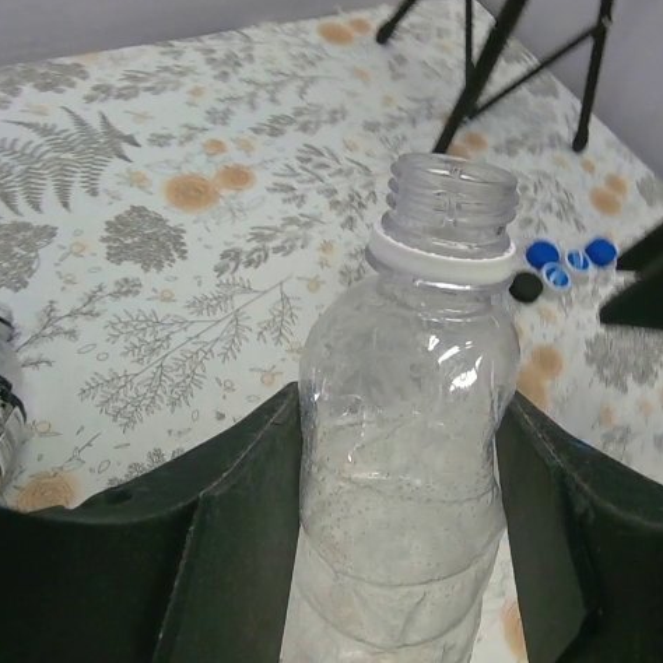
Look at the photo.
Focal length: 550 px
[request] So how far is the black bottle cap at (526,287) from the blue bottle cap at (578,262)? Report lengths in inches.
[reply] 2.9 inches.
